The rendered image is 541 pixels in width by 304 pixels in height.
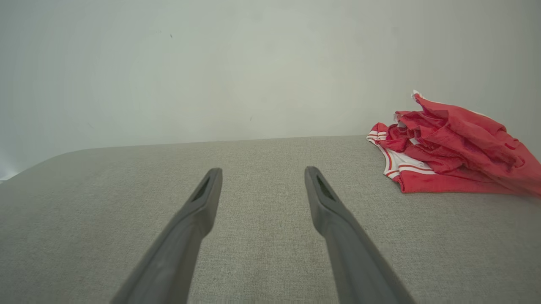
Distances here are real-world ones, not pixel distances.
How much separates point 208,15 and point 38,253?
578 mm

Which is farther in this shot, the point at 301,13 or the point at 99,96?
the point at 99,96

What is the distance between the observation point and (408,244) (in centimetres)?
20.2

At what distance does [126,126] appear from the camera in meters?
0.69

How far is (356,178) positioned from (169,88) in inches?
23.14

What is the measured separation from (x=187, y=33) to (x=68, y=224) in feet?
1.68

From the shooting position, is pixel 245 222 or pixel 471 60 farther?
pixel 471 60

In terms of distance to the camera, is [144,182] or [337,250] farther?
[144,182]

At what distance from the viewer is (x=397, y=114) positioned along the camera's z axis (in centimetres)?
35.5

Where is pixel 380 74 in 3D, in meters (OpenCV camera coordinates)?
(0.292, -0.247, 0.539)

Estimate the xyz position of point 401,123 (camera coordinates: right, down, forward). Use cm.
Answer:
(22.9, -7.6, 35.5)

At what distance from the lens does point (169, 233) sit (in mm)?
70

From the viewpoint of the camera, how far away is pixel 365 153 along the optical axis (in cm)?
36.2

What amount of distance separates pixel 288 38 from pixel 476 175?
0.48 m

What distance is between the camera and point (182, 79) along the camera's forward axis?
59.9 centimetres

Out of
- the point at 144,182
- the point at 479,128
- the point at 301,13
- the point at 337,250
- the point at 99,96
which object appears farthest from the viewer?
the point at 99,96

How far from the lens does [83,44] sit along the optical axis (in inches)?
22.65

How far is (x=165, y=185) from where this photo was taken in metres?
0.32

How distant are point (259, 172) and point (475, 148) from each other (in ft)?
0.92

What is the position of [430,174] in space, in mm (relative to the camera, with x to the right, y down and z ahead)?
(211, 9, 267)

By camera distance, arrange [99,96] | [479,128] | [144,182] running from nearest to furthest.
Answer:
[479,128] < [144,182] < [99,96]

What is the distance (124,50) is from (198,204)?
2.347 ft

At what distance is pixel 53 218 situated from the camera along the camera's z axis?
0.28 m
